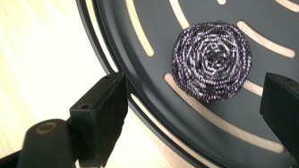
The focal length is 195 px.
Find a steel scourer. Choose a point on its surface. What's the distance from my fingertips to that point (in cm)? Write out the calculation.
Where the fingertips would meet: at (190, 79), depth ≈ 11.2 cm
Steel scourer: at (212, 60), depth ≈ 13.4 cm
Ahead = object depth − fingertip depth = 13.4 − 11.2 = 2.2 cm
Right of the fingertips ≈ 1.7 cm
Down from the fingertips ≈ -1.2 cm
Distance = √(ahead² + right² + down²) = √(2.2² + 1.7² + (-1.2)²) = 3.0 cm
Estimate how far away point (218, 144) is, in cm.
16.7
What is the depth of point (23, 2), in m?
0.197
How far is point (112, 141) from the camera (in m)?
0.080
